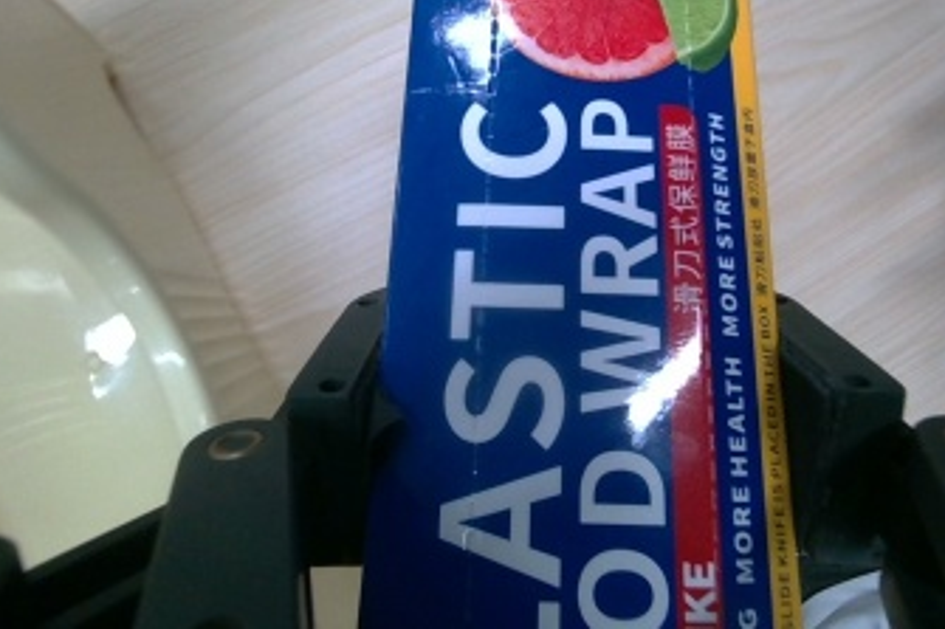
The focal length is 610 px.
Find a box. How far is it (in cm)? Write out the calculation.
Location: (574, 291)
Endpoints: (387, 290), (774, 290)
Apparent span = 774 - 387 = 387 px
Actual span: about 5.4 cm
Depth = focal length * actual span / apparent span = 610 * 5.4 / 387 = 8.5 cm
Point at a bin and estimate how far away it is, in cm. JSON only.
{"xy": [21, 320], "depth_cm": 28.6}
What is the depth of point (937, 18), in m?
0.37
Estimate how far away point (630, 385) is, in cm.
8.2
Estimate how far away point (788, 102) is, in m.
0.35
